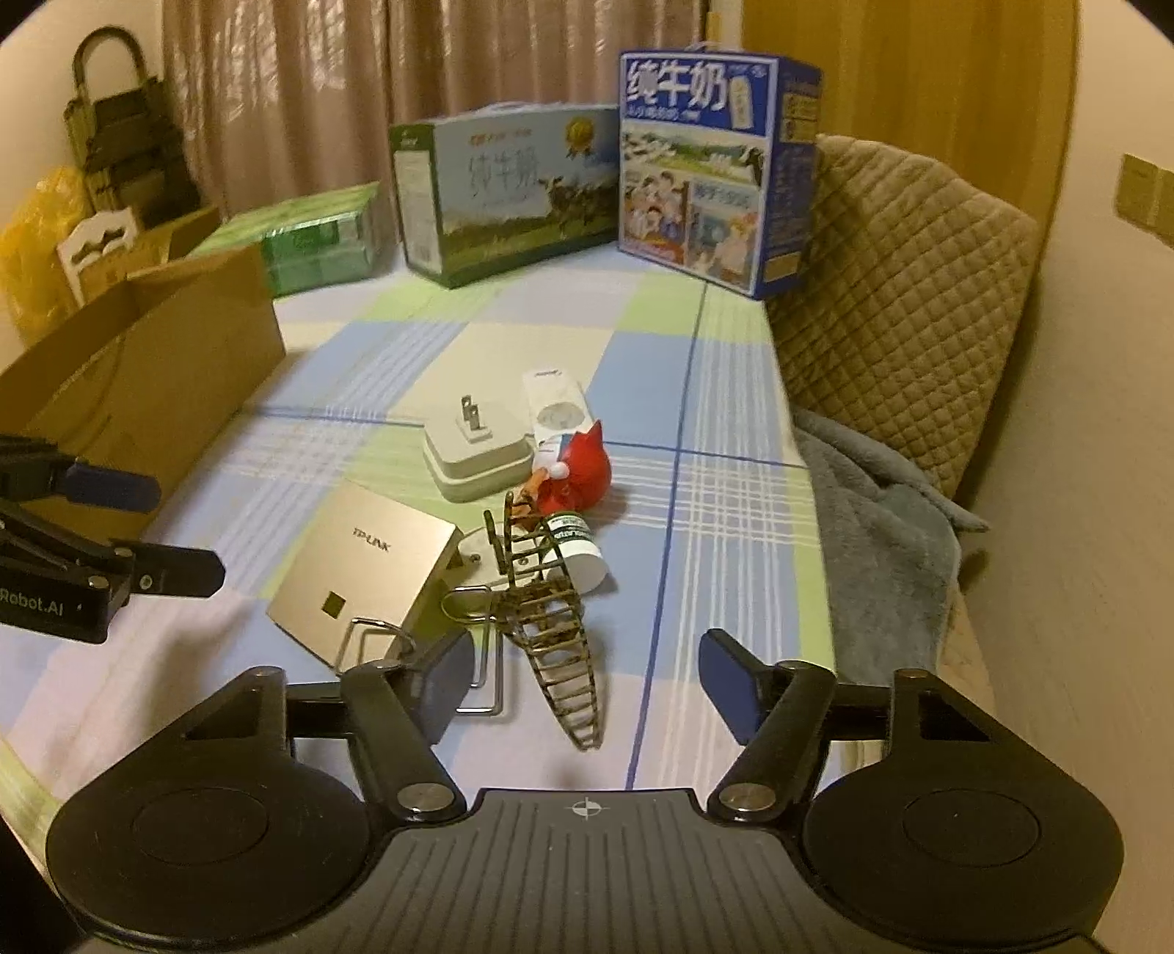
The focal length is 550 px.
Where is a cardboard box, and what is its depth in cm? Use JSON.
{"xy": [715, 130], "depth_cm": 46.8}
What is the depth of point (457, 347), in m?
0.48
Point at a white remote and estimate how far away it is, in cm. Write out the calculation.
Position in the image: (556, 398)
Edge pixels: (530, 408), (583, 395)
Size in the image = √((583 − 530)² + (408 − 395)²) = 55 px
True size ≈ 3.9 cm
Depth = focal length × true size ÷ size in the image = 550 × 3.9 ÷ 55 = 39.0 cm
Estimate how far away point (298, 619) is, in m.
0.25
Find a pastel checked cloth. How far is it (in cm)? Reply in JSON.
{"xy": [703, 528], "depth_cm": 31.3}
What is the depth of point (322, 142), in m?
1.30
